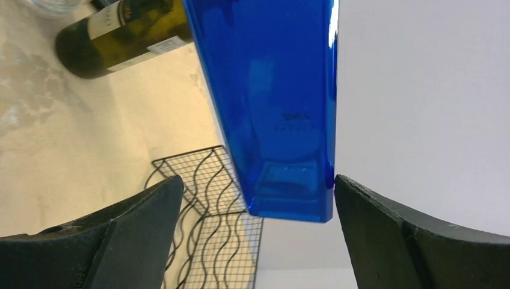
Please say distance from gripper finger tip until the wine bottle at (137,29). In millimetres, please. Answer: 269 millimetres
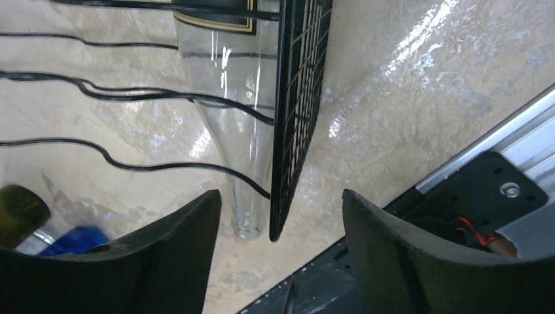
Please say distance from gripper finger tip until the label at (241,25). In millimetres, please. Answer: 94 millimetres
